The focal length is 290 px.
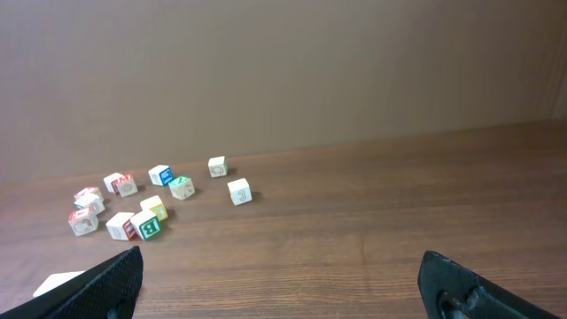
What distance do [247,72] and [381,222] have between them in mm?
380

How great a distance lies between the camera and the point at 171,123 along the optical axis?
629mm

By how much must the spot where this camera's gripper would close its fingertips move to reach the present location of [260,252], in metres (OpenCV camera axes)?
(-0.025, 0.086, 0.273)

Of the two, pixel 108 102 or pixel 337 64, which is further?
pixel 108 102

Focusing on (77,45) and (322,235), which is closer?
(322,235)

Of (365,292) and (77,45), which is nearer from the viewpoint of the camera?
(365,292)

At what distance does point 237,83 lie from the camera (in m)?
0.588

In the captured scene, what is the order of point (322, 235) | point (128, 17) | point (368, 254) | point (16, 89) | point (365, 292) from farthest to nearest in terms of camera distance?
point (16, 89) → point (128, 17) → point (322, 235) → point (368, 254) → point (365, 292)

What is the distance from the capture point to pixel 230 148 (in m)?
0.652

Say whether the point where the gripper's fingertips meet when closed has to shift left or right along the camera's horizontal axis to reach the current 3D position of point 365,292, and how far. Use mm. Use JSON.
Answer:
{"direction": "right", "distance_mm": 87}

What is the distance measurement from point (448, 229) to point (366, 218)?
10.1 centimetres

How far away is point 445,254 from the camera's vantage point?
32.4 centimetres

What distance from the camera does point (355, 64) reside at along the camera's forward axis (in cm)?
56.6

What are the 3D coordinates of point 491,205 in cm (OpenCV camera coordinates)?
(28.7, 6.4, 38.9)

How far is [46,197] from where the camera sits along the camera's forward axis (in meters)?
0.604

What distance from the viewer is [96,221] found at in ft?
1.537

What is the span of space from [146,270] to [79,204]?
0.748ft

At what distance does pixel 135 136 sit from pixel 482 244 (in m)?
0.658

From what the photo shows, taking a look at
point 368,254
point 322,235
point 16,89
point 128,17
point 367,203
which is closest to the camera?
point 368,254

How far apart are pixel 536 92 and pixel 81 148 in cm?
99.3

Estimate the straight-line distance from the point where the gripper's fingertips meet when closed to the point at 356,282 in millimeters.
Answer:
249

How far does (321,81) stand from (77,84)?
506 millimetres

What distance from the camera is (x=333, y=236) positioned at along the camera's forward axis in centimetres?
37.7

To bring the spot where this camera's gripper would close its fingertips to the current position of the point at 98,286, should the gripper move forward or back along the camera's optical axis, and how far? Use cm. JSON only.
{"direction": "back", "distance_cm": 2.2}

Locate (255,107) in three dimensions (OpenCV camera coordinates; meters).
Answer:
(-0.053, -0.107, 0.609)

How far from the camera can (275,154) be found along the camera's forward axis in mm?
631

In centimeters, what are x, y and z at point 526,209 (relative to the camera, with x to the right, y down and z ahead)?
(32.0, 6.7, 37.0)
